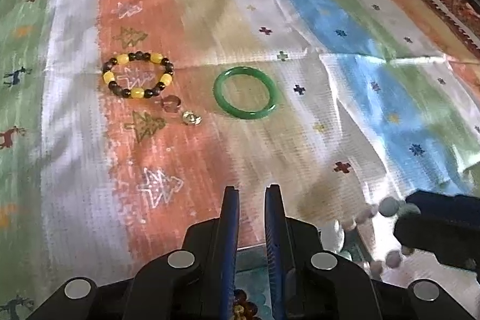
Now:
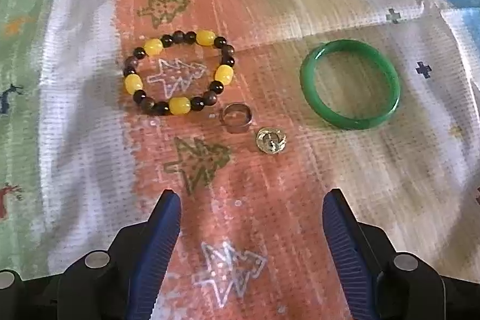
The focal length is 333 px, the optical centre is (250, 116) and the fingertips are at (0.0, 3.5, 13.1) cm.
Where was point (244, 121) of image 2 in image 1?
[175, 106]
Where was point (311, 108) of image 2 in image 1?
[218, 104]
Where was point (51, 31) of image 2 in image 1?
[52, 39]
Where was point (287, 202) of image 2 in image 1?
[198, 152]
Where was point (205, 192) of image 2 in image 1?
[149, 141]
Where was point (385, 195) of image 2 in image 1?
[263, 157]
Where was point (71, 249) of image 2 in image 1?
[58, 167]
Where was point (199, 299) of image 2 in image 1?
[140, 200]
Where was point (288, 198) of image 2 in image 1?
[199, 150]
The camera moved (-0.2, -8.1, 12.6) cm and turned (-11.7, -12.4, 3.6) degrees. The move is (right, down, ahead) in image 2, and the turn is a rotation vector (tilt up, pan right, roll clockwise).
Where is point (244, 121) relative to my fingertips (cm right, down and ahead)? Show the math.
Match in image 1: (175, 106)
Lens distortion: small
Corrected for the turn = (175, 106) rotated by (11.7, 12.4, -3.6) degrees = (245, 40)
Parallax in y = 40 − 121 = -81 px
Pixels from centre = 40 − 116 = -76 px
Depth = (focal length × move down − pixels from centre × move ahead) ÷ parallax = (333 × (-8.1) − (-76) × 12.6) ÷ (-81) = (-2697.3 − (-957.6)) ÷ (-81) = -1739.7 ÷ (-81) = 21.5 cm
Right of the camera = (x − centre x) × depth ÷ focal length = (244 − 250) × 21.5 ÷ 333 = -0.4 cm
Down from the camera = (y − centre y) × depth ÷ focal length = (121 − 116) × 21.5 ÷ 333 = 0.3 cm
From the fingertips = (right, down, depth) − fingertips = (-0.4, 0.3, 21.5) − (0.0, 3.5, 13.1) = (-0.4, -3.2, 8.4) cm
If I closed now, would that point be between the fingertips? no
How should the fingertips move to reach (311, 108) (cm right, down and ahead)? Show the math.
Match in image 1: (218, 104)
Lens distortion: small
Corrected for the turn = (218, 104) rotated by (11.7, 12.4, -3.6) degrees = (288, 34)
Parallax in y = 34 − 108 = -74 px
Pixels from centre = 34 − 116 = -82 px
Depth = (focal length × move down − pixels from centre × move ahead) ÷ parallax = (333 × (-8.1) − (-82) × 12.6) ÷ (-74) = (-2697.3 − (-1033.2)) ÷ (-74) = -1664.1 ÷ (-74) = 22.5 cm
Right of the camera = (x − centre x) × depth ÷ focal length = (311 − 250) × 22.5 ÷ 333 = 4.1 cm
Down from the camera = (y − centre y) × depth ÷ focal length = (108 − 116) × 22.5 ÷ 333 = -0.5 cm
From the fingertips = (right, down, depth) − fingertips = (4.1, -0.5, 22.5) − (0.0, 3.5, 13.1) = (4.1, -4.0, 9.4) cm
If I closed now, would that point be between the fingertips? no
